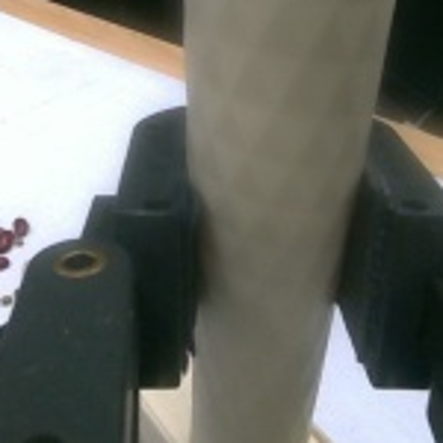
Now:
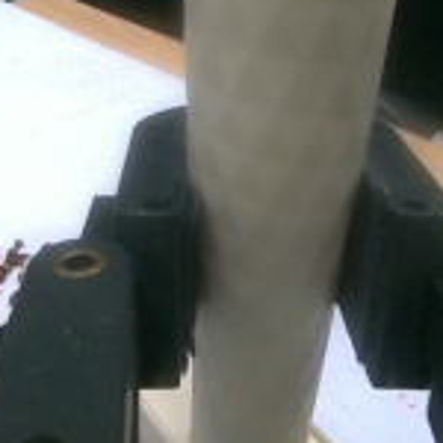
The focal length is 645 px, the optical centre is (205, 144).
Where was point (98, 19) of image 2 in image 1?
[65, 15]
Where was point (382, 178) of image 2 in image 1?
on the gripper
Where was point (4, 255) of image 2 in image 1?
out of view
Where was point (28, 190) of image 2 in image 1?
out of view
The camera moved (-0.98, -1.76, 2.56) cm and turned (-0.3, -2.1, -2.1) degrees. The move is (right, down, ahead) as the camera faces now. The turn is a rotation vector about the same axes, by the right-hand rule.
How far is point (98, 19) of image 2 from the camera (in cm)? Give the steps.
In image 1: (65, 15)
Lens distortion: small
Without the rotation = (65, 15) rotated by (0.3, 2.1, 2.1) degrees = (94, 8)
Parallax in y = 8 - 19 = -11 px
Pixels from centre = 8 - 144 = -136 px
Depth = (focal length * move down - pixels from centre * move ahead) / parallax = (645 * (-1.76) - (-136) * 2.56) / (-11) = (-1135.2 - (-348.16)) / (-11) = -787.04 / (-11) = 71.5 cm
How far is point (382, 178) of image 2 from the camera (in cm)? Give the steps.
In image 1: it moves with the camera, so can't triangulate
Estimated depth ~ 8.2 cm
